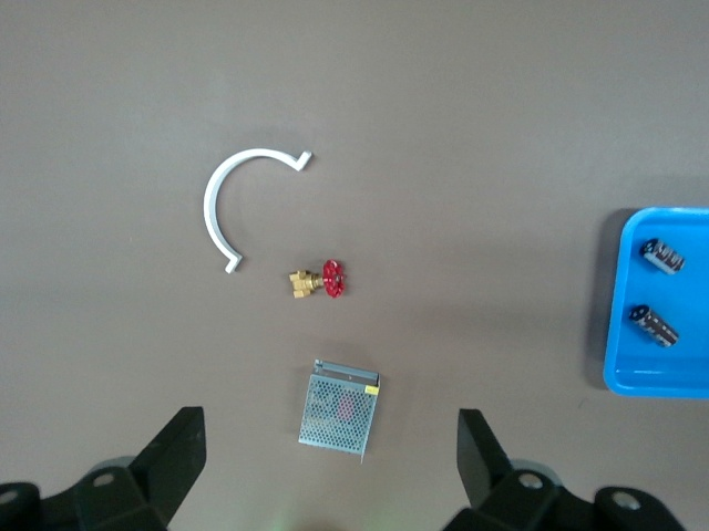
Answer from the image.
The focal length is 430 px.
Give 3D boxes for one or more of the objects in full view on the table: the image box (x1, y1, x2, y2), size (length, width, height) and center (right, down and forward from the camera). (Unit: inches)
1. brass valve: [289, 260, 346, 299], [3.0, 1.9, 1.8], [-2.0, 0.9, 23.5] in
2. metal power supply: [299, 360, 380, 459], [4.8, 3.9, 1.4], [-0.9, 8.2, 24.9] in

